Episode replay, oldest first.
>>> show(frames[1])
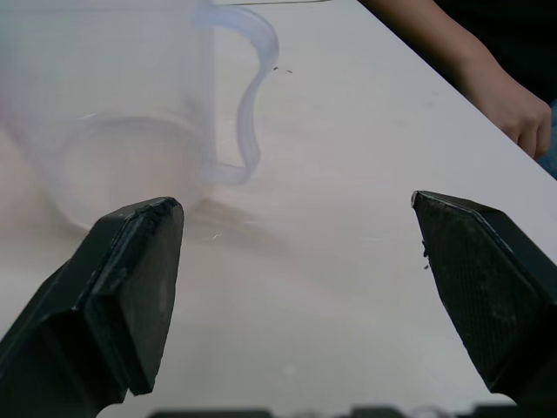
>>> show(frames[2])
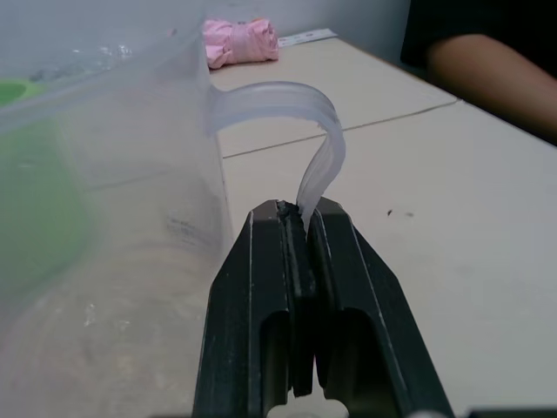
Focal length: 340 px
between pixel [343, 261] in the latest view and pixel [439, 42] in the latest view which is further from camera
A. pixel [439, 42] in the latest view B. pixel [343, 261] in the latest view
A.
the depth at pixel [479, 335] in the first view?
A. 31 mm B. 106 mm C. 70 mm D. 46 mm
C.
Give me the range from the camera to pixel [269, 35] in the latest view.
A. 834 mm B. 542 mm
B.
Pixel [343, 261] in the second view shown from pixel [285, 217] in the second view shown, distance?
18 mm.
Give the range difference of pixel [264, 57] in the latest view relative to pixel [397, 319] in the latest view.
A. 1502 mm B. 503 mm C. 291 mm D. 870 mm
B.
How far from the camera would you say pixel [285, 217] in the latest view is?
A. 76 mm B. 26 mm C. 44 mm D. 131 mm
A.
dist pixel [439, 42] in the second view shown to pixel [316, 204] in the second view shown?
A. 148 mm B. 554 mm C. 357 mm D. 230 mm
B.
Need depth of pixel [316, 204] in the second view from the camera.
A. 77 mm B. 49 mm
A.
